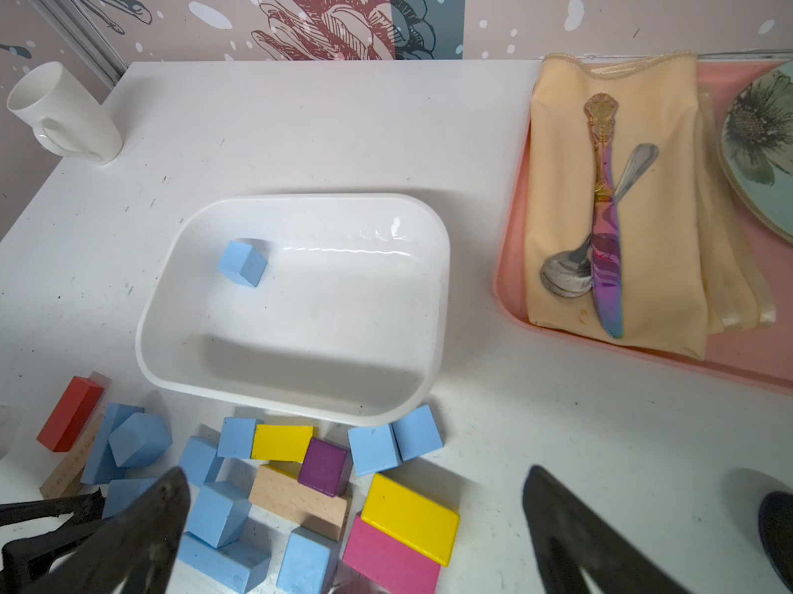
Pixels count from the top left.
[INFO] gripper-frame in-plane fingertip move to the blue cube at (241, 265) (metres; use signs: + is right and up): (-0.111, -0.030)
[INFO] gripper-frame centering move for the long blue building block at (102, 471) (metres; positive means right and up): (-0.214, -0.161)
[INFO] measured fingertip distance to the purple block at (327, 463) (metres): 0.153
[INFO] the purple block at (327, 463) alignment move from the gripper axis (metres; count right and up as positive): (-0.021, -0.116)
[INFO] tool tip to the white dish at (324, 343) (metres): 0.206
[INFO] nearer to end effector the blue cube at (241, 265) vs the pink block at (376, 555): pink block
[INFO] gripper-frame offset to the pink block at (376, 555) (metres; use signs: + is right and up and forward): (0.013, -0.152, 0.061)
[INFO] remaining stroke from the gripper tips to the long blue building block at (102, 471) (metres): 0.124
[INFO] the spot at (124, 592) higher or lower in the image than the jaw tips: lower
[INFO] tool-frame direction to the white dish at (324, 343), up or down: down
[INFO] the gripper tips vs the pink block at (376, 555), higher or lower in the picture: higher
